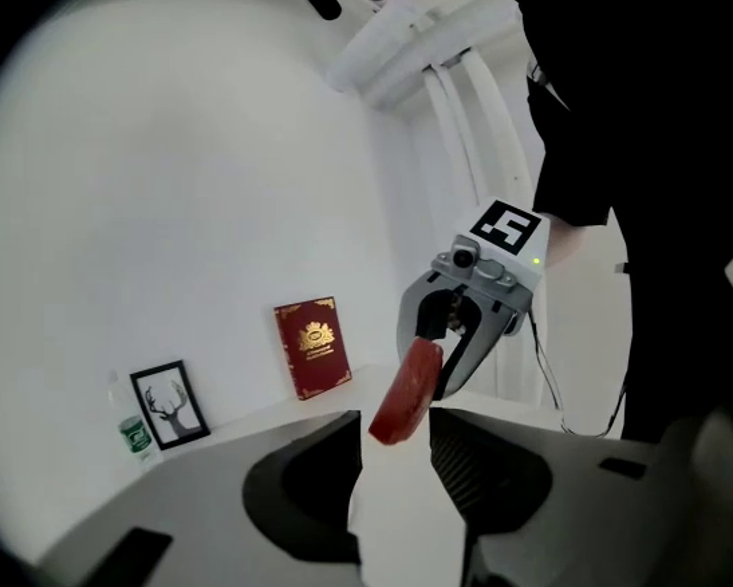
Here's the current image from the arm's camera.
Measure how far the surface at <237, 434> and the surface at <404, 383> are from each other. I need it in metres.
0.531 m
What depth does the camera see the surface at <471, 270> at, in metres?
0.168 m
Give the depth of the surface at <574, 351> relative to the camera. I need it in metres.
0.517 m
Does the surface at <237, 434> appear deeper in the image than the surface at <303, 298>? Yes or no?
no
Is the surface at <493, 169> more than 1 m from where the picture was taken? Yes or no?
no
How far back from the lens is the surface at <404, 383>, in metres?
0.097 m
